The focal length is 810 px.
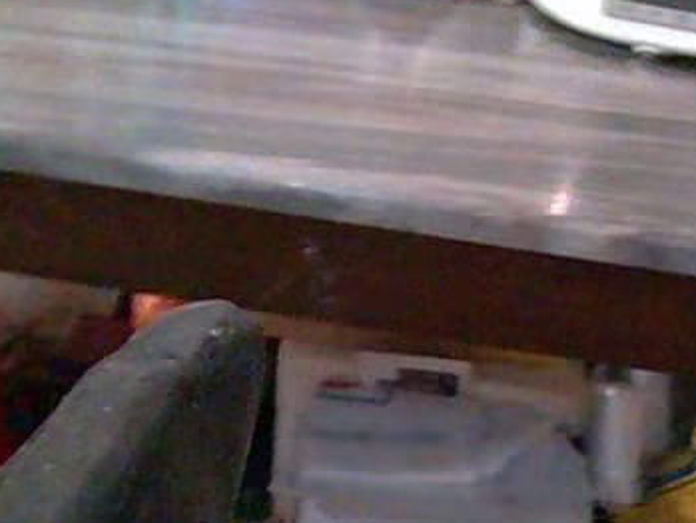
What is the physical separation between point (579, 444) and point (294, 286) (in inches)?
25.11

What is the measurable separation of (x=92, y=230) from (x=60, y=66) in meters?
0.120

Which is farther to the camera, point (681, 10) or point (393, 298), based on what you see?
point (681, 10)

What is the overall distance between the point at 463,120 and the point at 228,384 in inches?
16.14

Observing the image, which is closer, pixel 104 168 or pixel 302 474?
pixel 104 168

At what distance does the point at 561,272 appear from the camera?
394 mm

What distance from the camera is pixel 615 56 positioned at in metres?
0.695

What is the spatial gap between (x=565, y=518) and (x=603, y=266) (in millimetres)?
525

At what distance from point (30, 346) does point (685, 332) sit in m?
0.824

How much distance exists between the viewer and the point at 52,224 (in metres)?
0.417

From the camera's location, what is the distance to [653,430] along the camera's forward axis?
935 mm

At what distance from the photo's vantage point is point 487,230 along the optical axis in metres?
0.381

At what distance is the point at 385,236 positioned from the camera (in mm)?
393

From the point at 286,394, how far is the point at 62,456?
3.047ft

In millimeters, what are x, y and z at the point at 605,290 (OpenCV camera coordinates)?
(130, 15, 397)

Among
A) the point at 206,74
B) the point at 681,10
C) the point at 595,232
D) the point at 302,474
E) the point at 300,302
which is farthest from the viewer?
the point at 302,474

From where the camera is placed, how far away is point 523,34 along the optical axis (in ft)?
2.383

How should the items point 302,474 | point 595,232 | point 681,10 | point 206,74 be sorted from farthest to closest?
1. point 302,474
2. point 681,10
3. point 206,74
4. point 595,232

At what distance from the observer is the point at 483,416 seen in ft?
2.999

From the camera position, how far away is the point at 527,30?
74.6 cm

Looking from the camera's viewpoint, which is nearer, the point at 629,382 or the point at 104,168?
the point at 104,168

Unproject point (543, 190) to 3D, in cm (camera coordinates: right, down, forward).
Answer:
(9.9, -3.6, 40.4)

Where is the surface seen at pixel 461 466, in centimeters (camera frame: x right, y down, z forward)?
(12.2, 21.9, 85.0)
